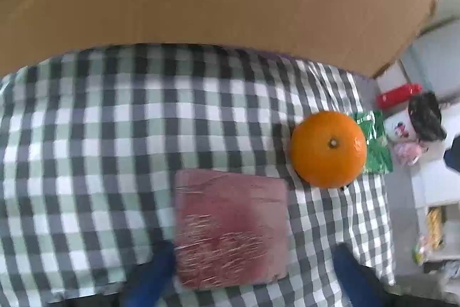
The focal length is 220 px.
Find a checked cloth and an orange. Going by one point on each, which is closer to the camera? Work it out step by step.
Checked cloth: pixel (84, 154), depth ≈ 11.1 cm
Orange: pixel (329, 149), depth ≈ 15.7 cm
Depths: 11.1 < 15.7
Closer to the camera: checked cloth
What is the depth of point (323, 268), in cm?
19.5
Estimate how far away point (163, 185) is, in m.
0.138
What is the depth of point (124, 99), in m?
0.132
